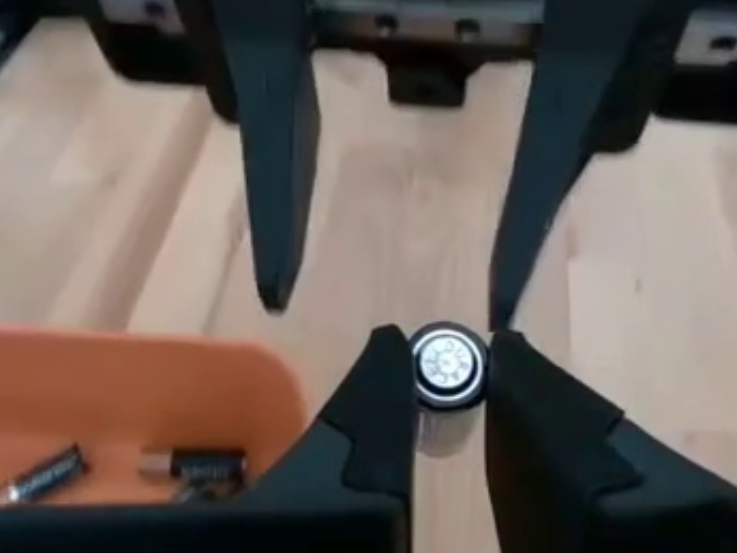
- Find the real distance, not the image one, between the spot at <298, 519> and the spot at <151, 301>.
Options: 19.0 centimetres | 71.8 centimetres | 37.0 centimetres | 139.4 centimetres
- 37.0 centimetres
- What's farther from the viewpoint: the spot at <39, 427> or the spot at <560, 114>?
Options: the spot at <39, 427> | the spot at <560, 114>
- the spot at <39, 427>
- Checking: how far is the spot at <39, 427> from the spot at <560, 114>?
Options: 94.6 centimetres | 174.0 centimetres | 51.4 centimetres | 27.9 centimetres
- 27.9 centimetres
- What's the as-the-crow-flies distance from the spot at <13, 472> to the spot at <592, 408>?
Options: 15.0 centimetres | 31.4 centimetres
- 31.4 centimetres
